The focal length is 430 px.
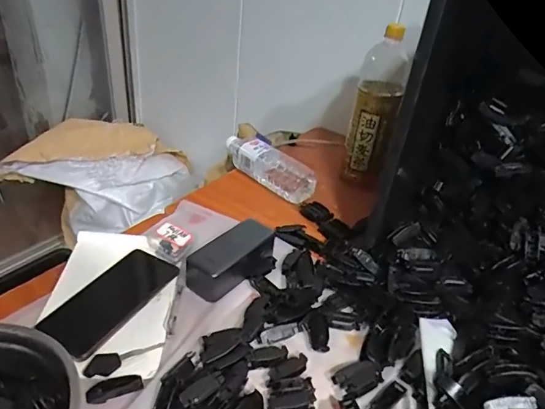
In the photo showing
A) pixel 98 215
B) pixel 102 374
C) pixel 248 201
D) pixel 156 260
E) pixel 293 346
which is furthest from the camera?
pixel 98 215

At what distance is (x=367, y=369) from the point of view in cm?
47.7

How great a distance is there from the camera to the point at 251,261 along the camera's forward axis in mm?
580

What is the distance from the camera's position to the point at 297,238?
658 mm

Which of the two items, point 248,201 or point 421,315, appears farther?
point 248,201

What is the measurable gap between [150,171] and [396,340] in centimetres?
87.4

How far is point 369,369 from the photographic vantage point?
1.566 ft

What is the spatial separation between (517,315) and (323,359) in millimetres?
248

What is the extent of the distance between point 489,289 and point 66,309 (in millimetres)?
510

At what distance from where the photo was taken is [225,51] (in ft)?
4.36

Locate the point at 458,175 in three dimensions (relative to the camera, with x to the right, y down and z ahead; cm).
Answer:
(27.2, -4.2, 63.2)

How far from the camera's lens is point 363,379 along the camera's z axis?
46.7 centimetres

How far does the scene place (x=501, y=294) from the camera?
528 millimetres

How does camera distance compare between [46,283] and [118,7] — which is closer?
[46,283]

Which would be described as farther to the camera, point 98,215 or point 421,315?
point 98,215

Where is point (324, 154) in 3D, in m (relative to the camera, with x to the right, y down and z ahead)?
(0.112, -0.107, 0.923)

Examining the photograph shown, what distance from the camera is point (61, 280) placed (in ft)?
1.74

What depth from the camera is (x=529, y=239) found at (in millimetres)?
564

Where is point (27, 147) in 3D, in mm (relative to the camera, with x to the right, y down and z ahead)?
(-620, -145, 1096)

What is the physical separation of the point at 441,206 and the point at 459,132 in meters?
0.11

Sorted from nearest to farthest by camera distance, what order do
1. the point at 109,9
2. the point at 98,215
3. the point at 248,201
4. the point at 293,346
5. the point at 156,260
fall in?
the point at 293,346 → the point at 156,260 → the point at 248,201 → the point at 109,9 → the point at 98,215

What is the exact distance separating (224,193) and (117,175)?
0.50 m

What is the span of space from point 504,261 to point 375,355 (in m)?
0.23
